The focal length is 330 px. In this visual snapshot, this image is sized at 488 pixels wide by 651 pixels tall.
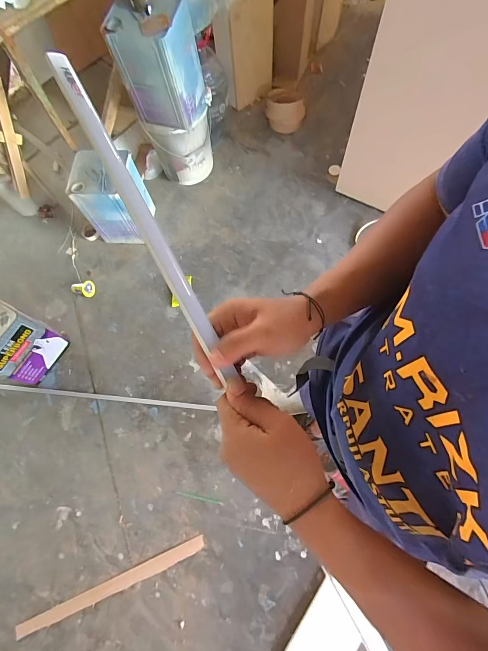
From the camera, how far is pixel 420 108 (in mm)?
1172

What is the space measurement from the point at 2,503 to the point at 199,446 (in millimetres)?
753

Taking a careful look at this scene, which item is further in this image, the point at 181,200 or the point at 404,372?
the point at 181,200

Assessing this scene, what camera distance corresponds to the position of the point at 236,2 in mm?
1336

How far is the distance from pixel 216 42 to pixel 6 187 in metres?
1.140

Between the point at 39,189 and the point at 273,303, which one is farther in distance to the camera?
the point at 39,189

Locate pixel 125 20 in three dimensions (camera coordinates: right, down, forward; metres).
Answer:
(-0.392, -1.005, 1.060)

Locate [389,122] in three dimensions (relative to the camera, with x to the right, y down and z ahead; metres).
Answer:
(0.542, -0.759, 1.227)

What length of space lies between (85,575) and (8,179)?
161.9cm

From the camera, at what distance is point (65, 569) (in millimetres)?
1133

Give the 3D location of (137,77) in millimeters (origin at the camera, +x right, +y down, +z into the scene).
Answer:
(-383, -891, 1158)

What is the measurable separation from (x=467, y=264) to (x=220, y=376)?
20.4cm

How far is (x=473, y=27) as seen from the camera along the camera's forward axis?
3.100 feet

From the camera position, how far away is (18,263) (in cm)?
158.0

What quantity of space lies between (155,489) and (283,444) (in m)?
1.144

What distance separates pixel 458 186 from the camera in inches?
12.07

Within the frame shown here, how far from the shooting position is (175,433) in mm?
1275

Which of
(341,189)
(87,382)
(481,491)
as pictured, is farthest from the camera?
(341,189)

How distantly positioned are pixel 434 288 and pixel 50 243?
6.006ft

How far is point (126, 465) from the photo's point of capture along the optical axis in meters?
1.247

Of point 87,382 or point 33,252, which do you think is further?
point 33,252

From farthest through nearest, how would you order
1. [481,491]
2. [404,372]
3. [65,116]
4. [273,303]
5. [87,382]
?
[65,116]
[87,382]
[273,303]
[404,372]
[481,491]

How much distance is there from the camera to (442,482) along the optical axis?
0.249 metres
